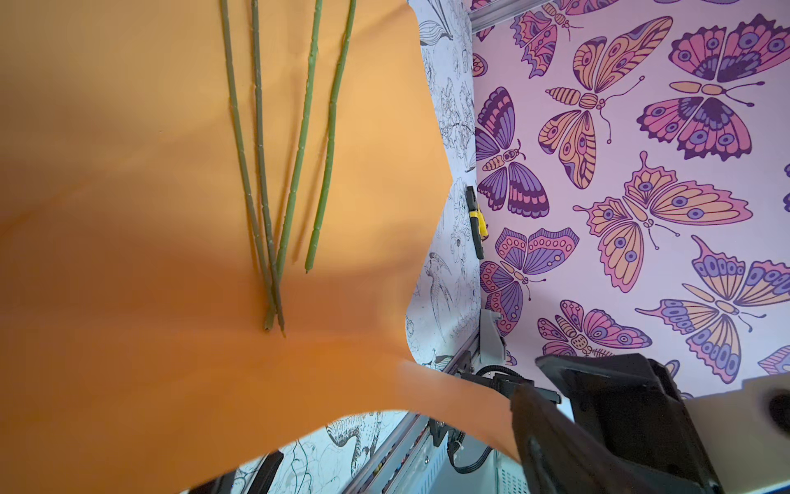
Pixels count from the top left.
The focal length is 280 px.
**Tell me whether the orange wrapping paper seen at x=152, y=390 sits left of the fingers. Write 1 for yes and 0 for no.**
1

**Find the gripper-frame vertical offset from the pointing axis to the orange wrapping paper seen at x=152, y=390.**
down: 1.3 in

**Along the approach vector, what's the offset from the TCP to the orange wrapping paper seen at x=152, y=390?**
about 1.2 in

